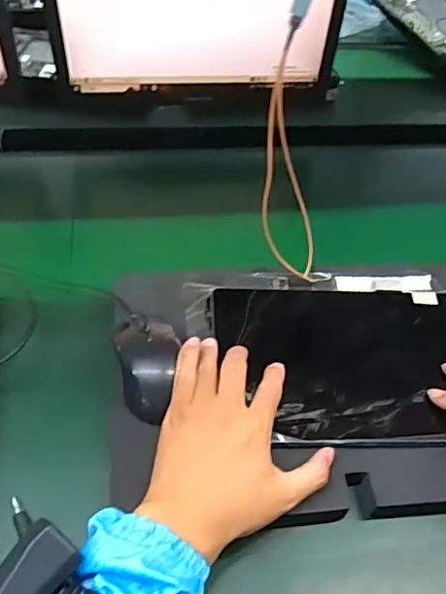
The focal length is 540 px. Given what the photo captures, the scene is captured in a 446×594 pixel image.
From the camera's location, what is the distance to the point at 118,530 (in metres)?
0.336

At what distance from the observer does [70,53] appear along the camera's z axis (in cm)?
69.3

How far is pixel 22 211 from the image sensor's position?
82.2 cm

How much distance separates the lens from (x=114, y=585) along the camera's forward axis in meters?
0.308

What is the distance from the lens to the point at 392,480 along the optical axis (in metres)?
0.428

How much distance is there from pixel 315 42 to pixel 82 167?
1.219 ft

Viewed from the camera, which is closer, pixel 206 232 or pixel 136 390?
pixel 136 390

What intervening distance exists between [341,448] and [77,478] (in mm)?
219

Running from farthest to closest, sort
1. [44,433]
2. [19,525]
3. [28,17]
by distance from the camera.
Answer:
[28,17] > [44,433] > [19,525]

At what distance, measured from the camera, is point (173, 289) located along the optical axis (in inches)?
21.31

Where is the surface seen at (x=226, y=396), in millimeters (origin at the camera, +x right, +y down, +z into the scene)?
(3, 78, 417)

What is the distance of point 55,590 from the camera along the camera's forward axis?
305mm

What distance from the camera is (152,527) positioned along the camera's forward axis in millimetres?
341

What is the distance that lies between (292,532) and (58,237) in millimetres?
534

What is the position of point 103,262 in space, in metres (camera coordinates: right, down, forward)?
(-0.177, -0.050, 0.815)

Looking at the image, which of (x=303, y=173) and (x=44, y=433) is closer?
(x=44, y=433)

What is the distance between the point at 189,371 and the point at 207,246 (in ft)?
1.442

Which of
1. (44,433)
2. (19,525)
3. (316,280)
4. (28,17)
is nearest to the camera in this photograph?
(19,525)

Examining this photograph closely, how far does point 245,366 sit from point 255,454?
83mm

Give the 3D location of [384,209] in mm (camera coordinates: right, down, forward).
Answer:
(229, -124, 774)

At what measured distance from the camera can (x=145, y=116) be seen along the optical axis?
0.891 m

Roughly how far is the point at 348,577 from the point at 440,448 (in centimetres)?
13.0

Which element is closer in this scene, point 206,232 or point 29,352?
point 29,352
